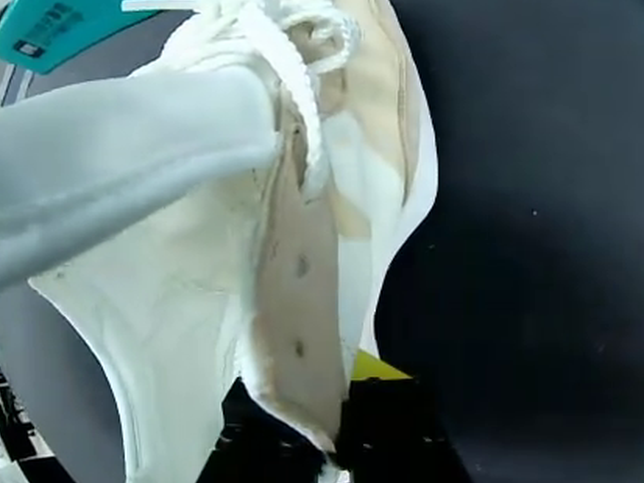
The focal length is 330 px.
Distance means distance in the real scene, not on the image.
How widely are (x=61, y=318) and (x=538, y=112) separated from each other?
45.2 centimetres

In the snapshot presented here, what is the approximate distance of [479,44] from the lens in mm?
138

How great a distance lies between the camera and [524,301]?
13.0cm

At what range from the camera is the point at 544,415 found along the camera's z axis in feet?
0.398

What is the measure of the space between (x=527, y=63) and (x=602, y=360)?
0.160 metres

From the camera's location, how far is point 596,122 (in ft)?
0.378

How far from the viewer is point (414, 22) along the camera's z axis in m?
0.151

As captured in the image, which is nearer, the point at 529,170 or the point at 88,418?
the point at 529,170

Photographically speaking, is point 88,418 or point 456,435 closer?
point 456,435

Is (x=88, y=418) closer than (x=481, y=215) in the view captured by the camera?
No

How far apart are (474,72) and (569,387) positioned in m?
0.170

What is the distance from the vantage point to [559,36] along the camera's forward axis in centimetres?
12.0

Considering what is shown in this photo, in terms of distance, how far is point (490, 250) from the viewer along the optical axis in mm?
137

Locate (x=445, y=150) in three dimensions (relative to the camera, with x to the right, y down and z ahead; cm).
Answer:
(5.9, -4.4, 14.5)

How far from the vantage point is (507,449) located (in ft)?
0.416

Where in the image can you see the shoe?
(284,246)

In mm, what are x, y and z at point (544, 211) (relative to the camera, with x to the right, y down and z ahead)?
(104, -13, 127)
